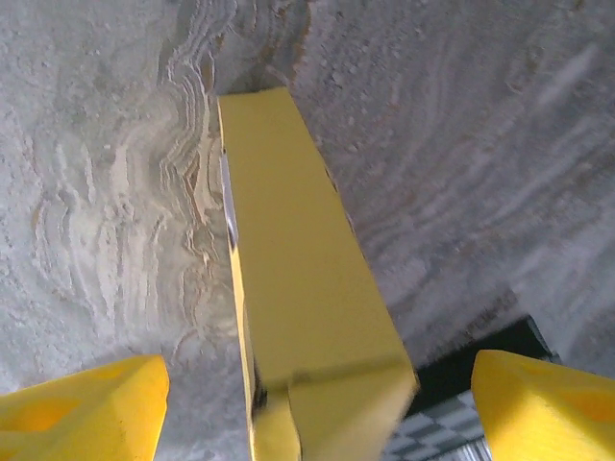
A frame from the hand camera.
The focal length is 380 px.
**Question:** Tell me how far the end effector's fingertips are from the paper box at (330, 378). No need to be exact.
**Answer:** approx 2cm

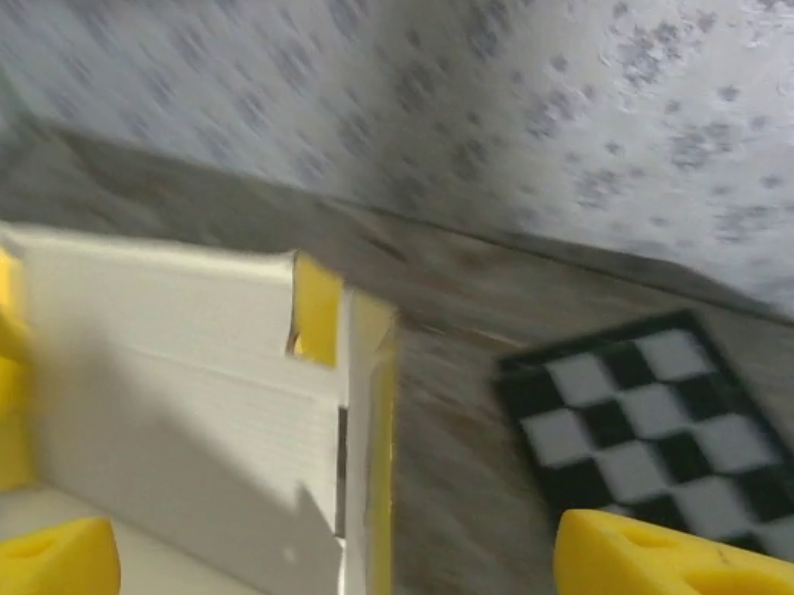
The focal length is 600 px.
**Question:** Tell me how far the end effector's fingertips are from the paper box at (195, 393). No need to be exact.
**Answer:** approx 15cm

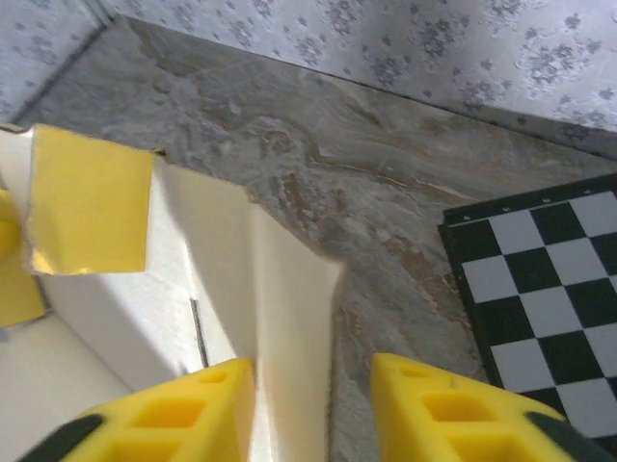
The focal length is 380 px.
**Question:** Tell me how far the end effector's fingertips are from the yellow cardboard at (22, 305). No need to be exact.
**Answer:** approx 24cm

